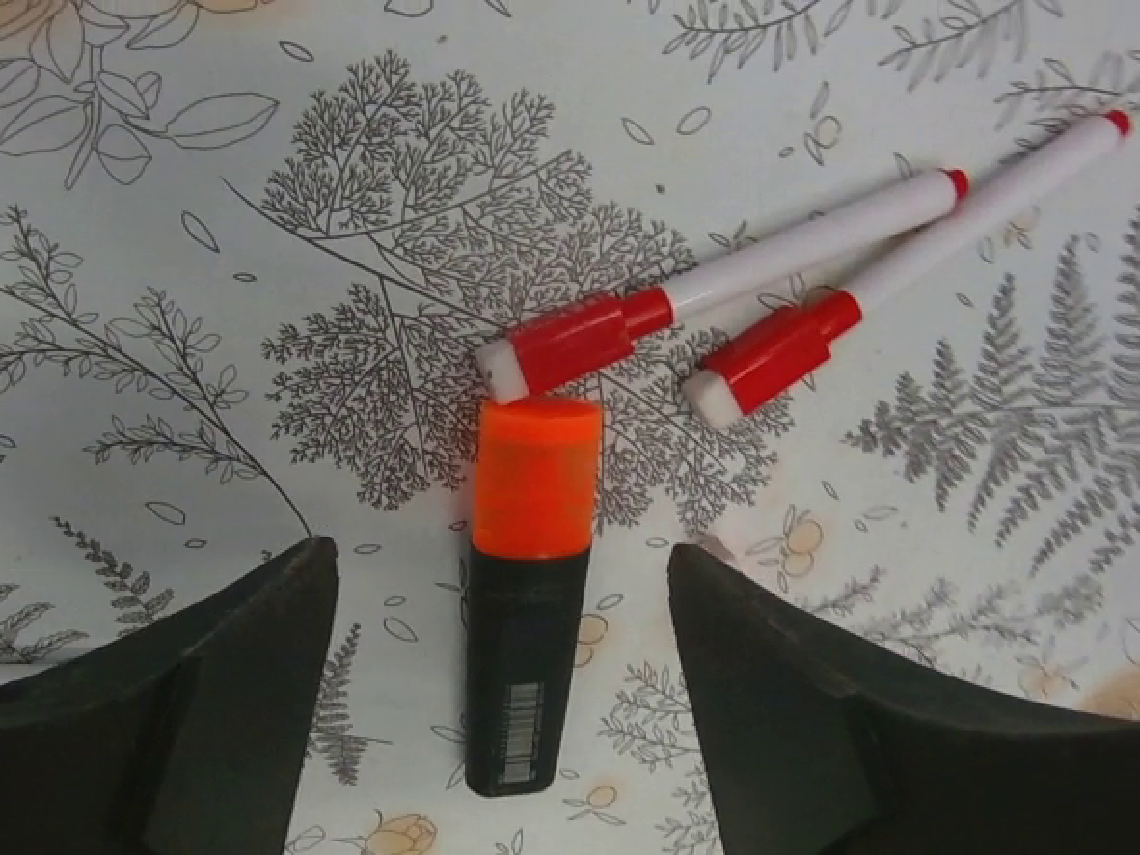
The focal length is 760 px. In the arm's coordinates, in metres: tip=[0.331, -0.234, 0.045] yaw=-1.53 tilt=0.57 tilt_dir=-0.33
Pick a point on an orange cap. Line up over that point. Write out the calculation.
Orange cap: pixel (537, 464)
Where the gripper would land: (486, 532)
Error right in the image ≈ 0.010 m
Error up in the image ≈ 0.016 m
Image right, in the arm's axes = (cos(yaw), sin(yaw)) = (cos(-1.53), sin(-1.53)) = (0.041, -0.999)
Image up, in the arm's axes = (-sin(yaw), cos(yaw)) = (0.999, 0.041)
Move = error right × image right + error up × image up = 0.010 × (0.041, -0.999) + 0.016 × (0.999, 0.041) = (0.016, -0.009) m
New position = tip + move = (0.331, -0.234) + (0.016, -0.009) = (0.347, -0.243) m
Distance to move = √(0.016² + (-0.009)²) = 0.018 m
Lined up before moving (within 0.02 m)? 0.018 < 0.02, so yes
